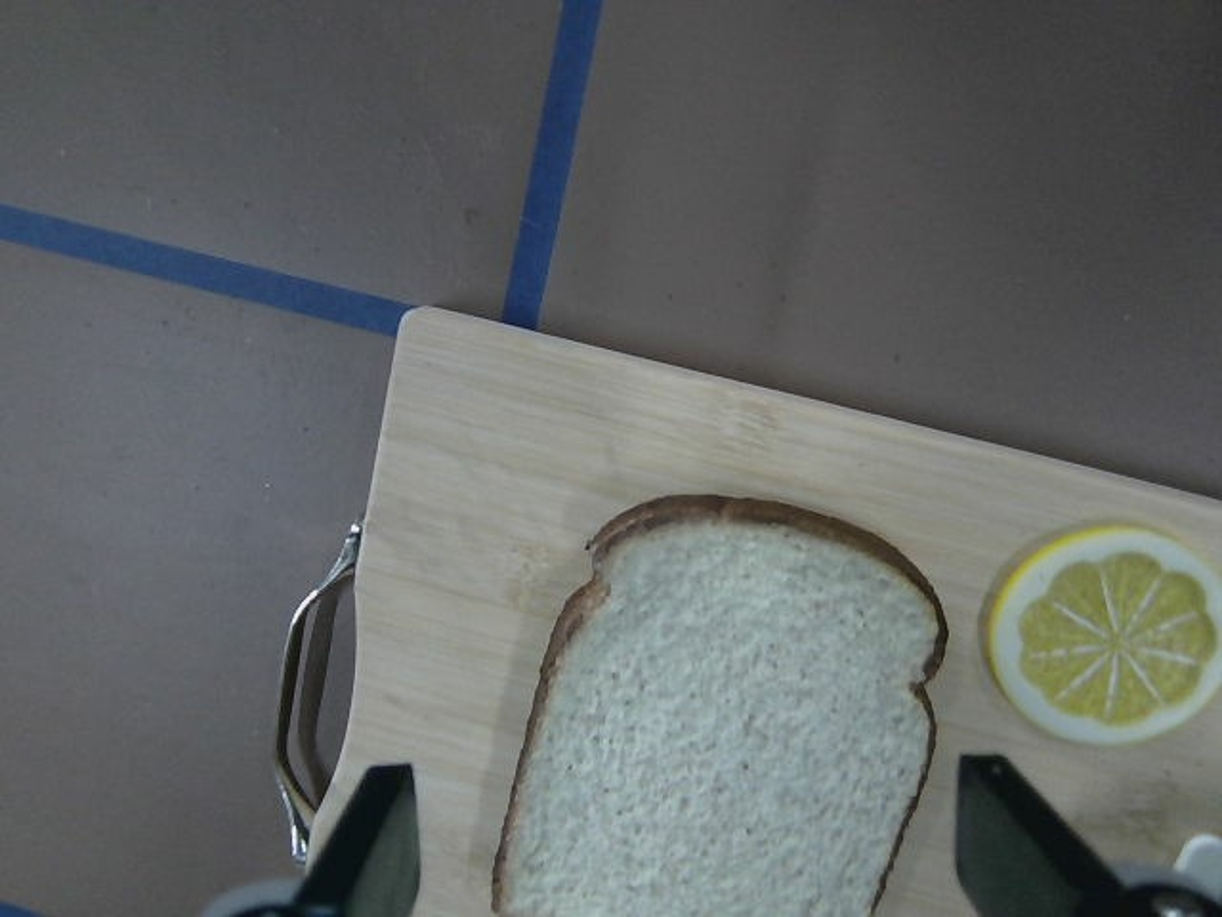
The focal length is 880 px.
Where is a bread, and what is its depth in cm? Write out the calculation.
Position in the image: (728, 749)
Edges: (538, 685), (923, 776)
Apparent size = √((923 − 538)² + (776 − 685)²) = 396 px
True size ≈ 10.2 cm
Distance = focal length × true size ÷ apparent size = 880 × 10.2 ÷ 396 = 22.7 cm
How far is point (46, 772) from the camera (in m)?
0.29
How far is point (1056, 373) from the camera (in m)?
0.23
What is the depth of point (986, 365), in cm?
22.8
